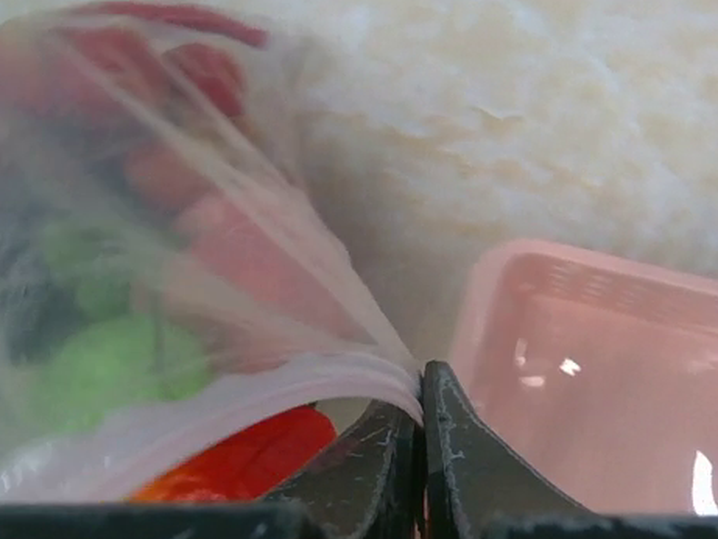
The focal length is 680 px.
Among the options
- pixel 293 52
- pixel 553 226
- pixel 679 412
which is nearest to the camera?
pixel 679 412

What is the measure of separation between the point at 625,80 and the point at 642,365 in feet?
0.454

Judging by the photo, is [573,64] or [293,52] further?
[293,52]

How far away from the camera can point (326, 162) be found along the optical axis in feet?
1.160

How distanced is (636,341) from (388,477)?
0.243 meters

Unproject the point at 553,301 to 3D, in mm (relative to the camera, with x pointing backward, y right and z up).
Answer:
(-306, 91, -15)

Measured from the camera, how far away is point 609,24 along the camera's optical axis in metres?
0.323

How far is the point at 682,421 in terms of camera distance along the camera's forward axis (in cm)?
28.3

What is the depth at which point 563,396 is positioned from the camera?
0.300 metres

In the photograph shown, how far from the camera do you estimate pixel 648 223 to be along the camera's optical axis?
30.4 cm

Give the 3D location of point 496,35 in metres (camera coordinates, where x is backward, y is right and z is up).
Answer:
(-0.339, 0.070, 0.119)

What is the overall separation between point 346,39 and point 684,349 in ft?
0.759

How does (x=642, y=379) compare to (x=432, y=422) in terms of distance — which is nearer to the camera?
(x=432, y=422)

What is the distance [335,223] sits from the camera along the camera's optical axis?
34.8cm

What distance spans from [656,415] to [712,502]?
44 mm

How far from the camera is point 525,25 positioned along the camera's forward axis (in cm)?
33.5

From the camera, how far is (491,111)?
333mm

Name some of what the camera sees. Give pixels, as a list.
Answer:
- zip-top bag (92, 183)
